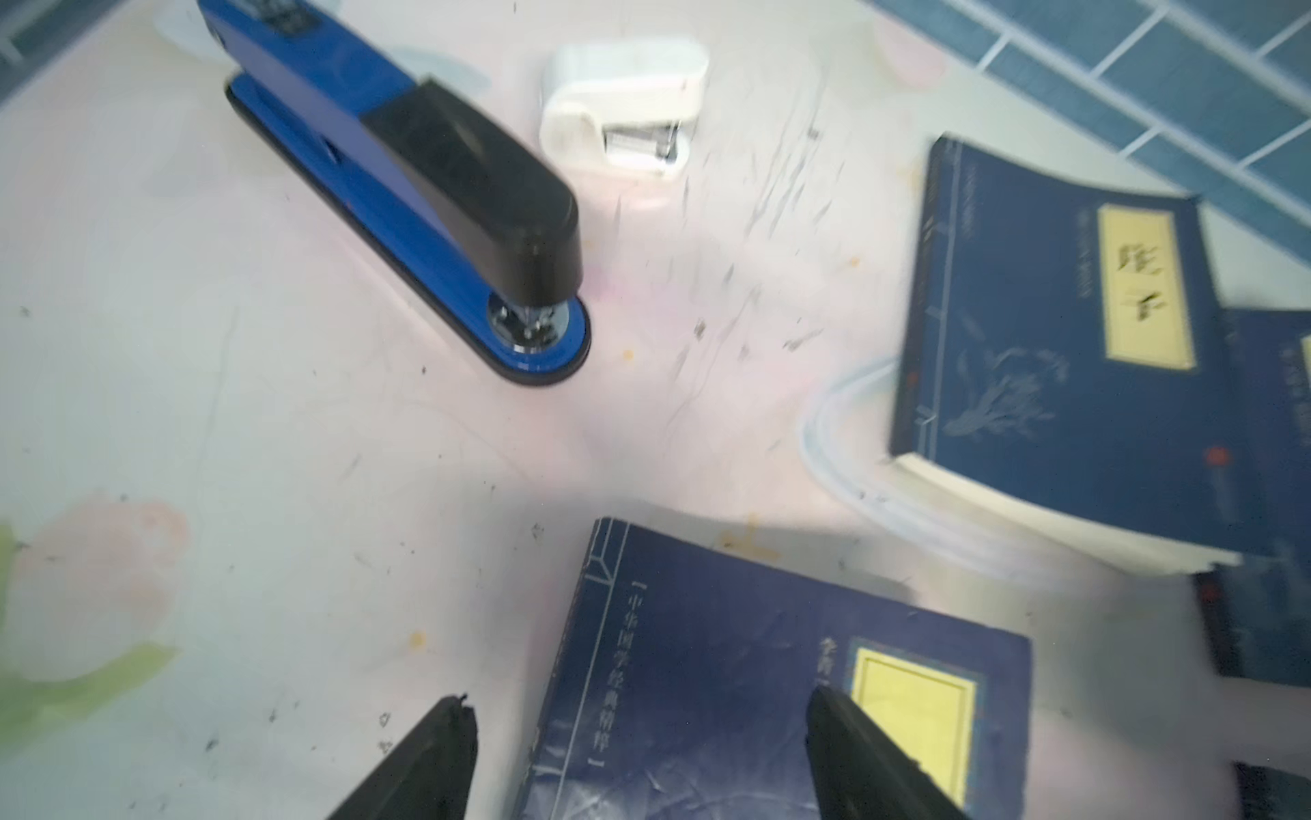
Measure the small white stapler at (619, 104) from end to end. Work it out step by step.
True size ≈ 5.9 cm
Endpoints: (542, 99), (699, 110)
Size in the image = √((699 - 542)² + (110 - 99)²) = 157 px
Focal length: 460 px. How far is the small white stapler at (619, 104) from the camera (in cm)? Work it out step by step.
Depth = focal length × true size / size in the image = 460 × 5.9 / 157 = 17.3 cm
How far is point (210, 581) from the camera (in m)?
0.130
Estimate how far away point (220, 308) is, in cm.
15.1
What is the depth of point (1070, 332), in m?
0.210
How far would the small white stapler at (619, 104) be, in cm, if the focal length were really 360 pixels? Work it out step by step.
Depth = focal length × true size / size in the image = 360 × 5.9 / 157 = 13.5 cm
